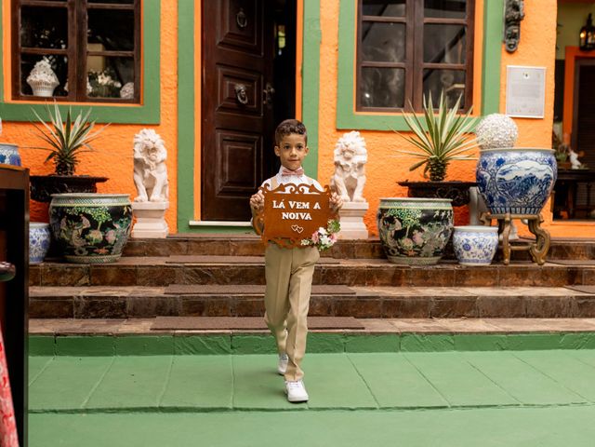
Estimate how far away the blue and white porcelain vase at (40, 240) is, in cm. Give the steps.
Edge pixels: (39, 222), (39, 263)
Physical size ≈ 32.6 cm
Size in pixels = 263 - 222 = 41 px
Focal length ≈ 620 px
Distance from the camera = focal length · physical size / size in pixels = 620 · 32.6 / 41 = 493.0 cm
